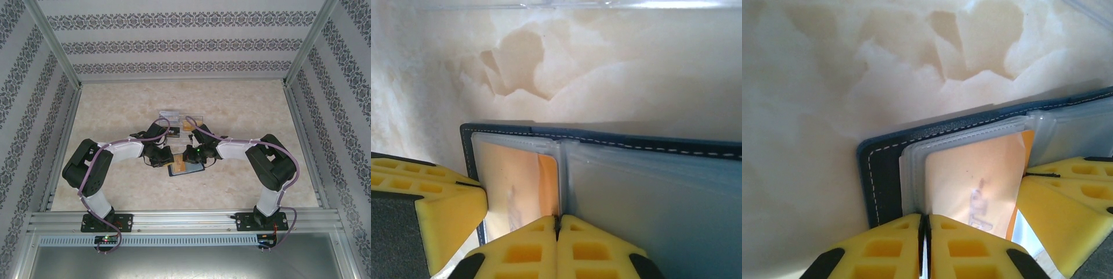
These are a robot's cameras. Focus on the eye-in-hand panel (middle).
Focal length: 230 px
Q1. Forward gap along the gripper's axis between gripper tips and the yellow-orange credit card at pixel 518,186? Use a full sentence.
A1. The forward distance from the fingertips along the approach axis to the yellow-orange credit card at pixel 518,186 is 1.7cm.

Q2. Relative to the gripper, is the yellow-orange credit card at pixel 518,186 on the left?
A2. Yes

